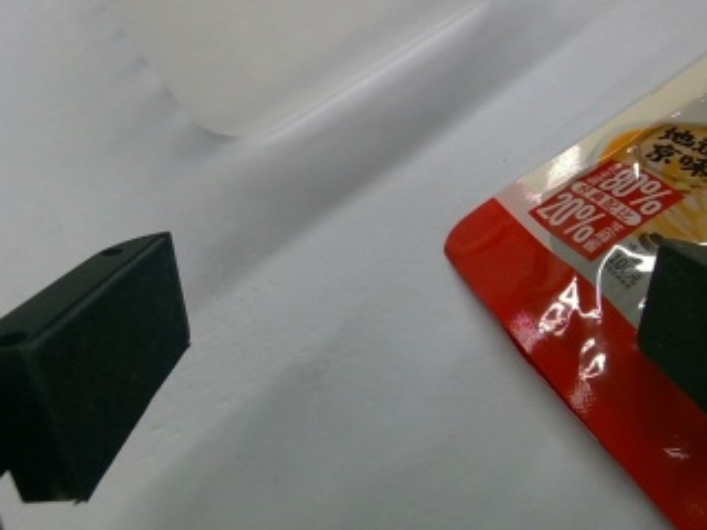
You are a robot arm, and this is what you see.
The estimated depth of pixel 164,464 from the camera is 123 mm.
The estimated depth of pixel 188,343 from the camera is 96 mm.
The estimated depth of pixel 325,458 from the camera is 116 mm.
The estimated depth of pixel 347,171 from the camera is 155 mm.
